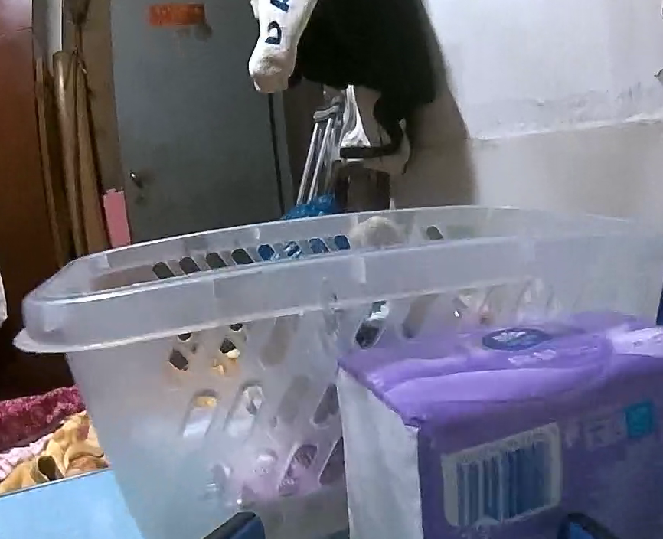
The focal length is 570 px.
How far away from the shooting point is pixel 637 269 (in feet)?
0.738

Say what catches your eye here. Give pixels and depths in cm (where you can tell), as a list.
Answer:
- light blue table (27, 538): 25.2 cm
- purple tissue pack (524, 431): 13.6 cm
- clear plastic basket (333, 278)

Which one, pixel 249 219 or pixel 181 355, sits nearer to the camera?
pixel 181 355

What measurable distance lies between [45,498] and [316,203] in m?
1.584

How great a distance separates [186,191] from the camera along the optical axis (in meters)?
2.584

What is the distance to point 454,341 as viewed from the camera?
0.184 metres

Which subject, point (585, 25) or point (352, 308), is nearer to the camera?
point (352, 308)

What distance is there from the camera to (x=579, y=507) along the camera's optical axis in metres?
0.143

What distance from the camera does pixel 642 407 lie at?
15.1 centimetres

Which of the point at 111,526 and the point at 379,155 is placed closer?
the point at 111,526

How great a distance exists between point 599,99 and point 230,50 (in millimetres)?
2057

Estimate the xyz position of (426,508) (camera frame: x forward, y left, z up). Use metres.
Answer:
(0.131, -0.023, -0.059)

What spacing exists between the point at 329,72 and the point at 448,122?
0.317 metres

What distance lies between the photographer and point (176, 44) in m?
2.474

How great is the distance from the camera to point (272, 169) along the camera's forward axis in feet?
9.027

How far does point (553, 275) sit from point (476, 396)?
0.283 feet

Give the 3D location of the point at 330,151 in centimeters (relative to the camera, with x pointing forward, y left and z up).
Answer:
(185.2, 1.0, 38.8)

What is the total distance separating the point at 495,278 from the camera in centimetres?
19.4
